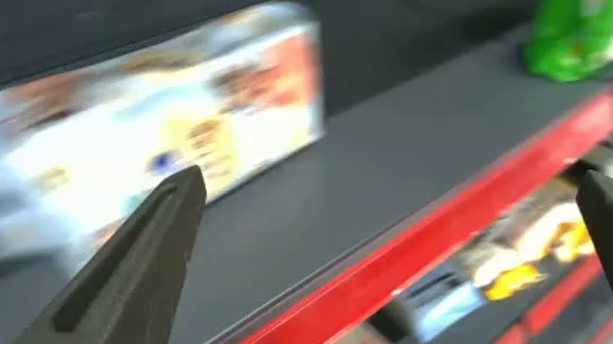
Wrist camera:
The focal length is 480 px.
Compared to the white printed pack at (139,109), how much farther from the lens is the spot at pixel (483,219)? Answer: roughly 6.2 cm
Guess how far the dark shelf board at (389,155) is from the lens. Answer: roughly 40.5 cm
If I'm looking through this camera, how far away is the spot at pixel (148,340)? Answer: roughly 9.5 cm
